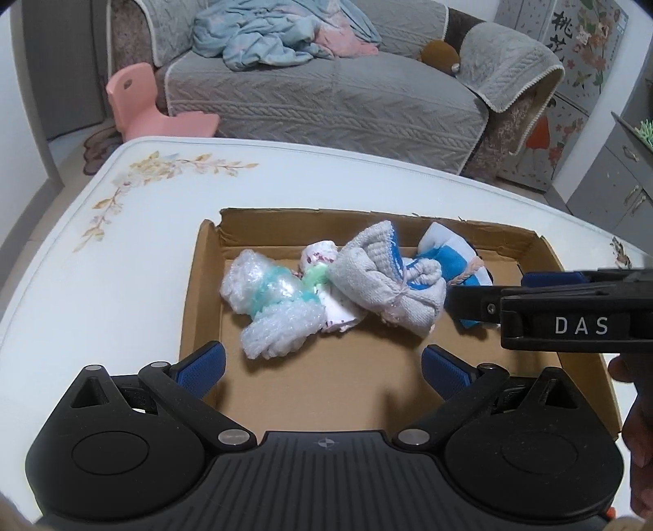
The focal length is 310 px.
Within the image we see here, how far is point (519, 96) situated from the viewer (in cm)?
80.7

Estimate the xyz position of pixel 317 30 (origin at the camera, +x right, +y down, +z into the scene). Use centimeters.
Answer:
(-2.8, -91.6, 86.8)

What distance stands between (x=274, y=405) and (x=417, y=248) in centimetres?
17.7

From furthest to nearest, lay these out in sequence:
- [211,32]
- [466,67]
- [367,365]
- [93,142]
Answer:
1. [93,142]
2. [466,67]
3. [211,32]
4. [367,365]

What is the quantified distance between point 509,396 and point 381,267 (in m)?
0.125

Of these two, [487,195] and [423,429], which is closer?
[423,429]

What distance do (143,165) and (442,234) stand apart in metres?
0.352

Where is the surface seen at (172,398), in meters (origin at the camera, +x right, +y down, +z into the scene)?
(-0.044, 0.035, 0.075)

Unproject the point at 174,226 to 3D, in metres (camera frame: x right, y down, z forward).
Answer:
(-0.145, -0.049, 0.267)

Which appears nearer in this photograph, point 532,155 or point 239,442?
point 239,442

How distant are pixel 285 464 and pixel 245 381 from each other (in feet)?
0.500

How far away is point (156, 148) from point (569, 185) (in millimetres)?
1805

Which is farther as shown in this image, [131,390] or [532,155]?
[532,155]

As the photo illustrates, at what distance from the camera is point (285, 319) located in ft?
0.585

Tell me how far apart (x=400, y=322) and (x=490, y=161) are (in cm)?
120.1

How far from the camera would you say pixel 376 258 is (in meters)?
0.194

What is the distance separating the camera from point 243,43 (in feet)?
2.540

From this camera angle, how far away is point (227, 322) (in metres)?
0.214

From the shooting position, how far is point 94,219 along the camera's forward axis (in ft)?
0.846

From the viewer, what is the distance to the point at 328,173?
0.345 metres

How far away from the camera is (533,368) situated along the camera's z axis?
222 millimetres

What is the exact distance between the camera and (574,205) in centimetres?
118.5

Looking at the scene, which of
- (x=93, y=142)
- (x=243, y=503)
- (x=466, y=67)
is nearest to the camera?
(x=243, y=503)
